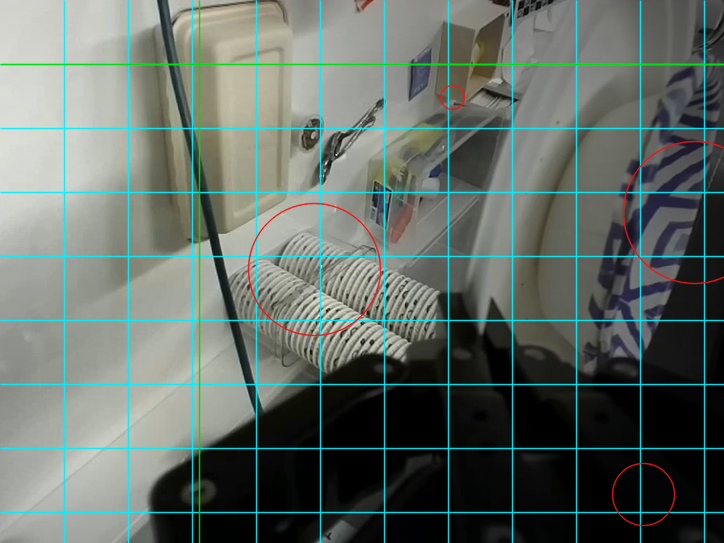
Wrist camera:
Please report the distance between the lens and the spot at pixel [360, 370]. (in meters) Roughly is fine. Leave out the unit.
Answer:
0.12
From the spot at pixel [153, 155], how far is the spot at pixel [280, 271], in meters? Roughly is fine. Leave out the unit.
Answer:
0.26
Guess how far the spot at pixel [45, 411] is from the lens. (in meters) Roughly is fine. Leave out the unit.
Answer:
0.57
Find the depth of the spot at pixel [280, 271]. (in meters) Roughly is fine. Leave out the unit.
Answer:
0.77
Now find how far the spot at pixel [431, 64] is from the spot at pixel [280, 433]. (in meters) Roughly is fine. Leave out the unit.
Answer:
0.98
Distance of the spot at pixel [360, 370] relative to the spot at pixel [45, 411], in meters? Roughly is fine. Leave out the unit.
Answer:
0.58
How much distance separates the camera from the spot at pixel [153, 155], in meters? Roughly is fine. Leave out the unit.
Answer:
0.55
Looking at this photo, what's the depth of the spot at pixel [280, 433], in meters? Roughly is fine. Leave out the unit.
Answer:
0.10
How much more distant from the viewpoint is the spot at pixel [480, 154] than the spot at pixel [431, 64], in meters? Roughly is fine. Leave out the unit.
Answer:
0.18
